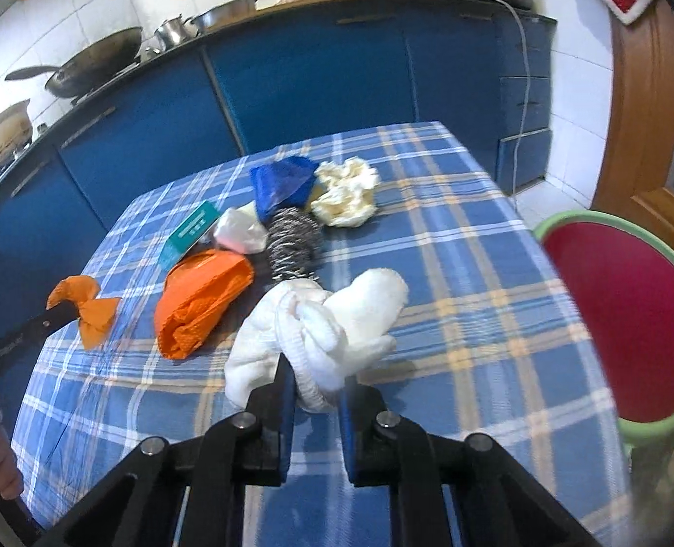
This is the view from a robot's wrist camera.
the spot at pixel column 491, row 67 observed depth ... 70.0 centimetres
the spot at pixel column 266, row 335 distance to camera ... 12.9 centimetres
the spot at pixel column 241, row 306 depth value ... 22.1 centimetres
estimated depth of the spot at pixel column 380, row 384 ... 15.7 centimetres
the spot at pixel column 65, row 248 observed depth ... 51.6 centimetres
